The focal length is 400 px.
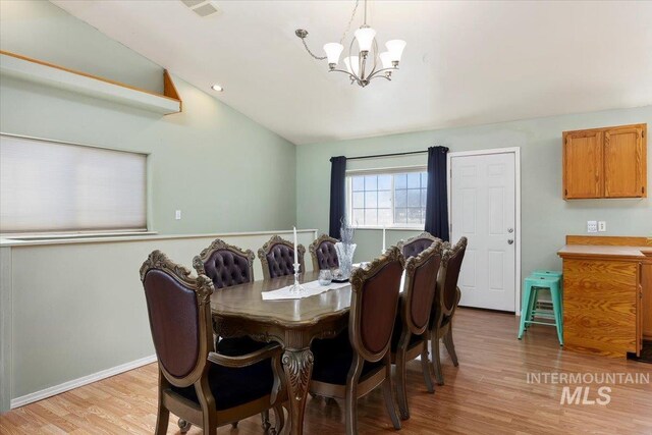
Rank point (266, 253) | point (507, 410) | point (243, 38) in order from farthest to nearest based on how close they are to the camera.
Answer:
point (243, 38) → point (266, 253) → point (507, 410)

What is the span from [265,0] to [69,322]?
120 inches

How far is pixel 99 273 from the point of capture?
3201 mm

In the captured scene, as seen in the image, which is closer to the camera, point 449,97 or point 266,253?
point 266,253

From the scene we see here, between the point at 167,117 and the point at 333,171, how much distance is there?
250 cm

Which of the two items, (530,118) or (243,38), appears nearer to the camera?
(243,38)

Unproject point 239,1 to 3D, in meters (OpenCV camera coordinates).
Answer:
(-0.77, -1.92, 3.56)

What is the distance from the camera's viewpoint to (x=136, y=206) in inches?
185

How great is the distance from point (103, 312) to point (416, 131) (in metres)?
4.36

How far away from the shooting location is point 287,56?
4297 mm

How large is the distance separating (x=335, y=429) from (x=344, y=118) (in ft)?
13.4

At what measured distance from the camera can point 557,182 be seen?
4691 millimetres

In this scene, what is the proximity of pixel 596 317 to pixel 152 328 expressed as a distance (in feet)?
12.1

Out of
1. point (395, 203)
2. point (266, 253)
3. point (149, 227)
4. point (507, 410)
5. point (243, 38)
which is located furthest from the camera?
point (395, 203)

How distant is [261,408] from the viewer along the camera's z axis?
6.19 ft

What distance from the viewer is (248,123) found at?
19.7 feet

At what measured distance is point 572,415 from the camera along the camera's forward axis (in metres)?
2.50

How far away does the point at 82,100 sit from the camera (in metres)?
4.11

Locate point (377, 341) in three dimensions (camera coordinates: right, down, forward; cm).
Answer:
(28, 67, 216)

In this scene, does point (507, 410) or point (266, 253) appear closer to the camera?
point (507, 410)

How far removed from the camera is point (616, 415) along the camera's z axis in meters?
2.50

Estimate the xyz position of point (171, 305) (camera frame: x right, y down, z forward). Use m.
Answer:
(-0.68, 0.39, 1.75)

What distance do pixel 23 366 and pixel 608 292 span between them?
4672 millimetres
